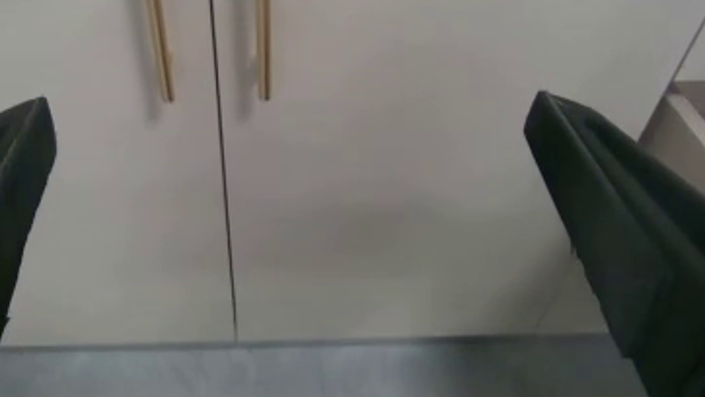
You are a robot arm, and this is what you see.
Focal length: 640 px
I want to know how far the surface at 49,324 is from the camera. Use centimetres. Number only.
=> 75.9
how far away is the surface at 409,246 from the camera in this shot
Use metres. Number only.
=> 0.744
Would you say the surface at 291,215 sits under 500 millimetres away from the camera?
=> nope
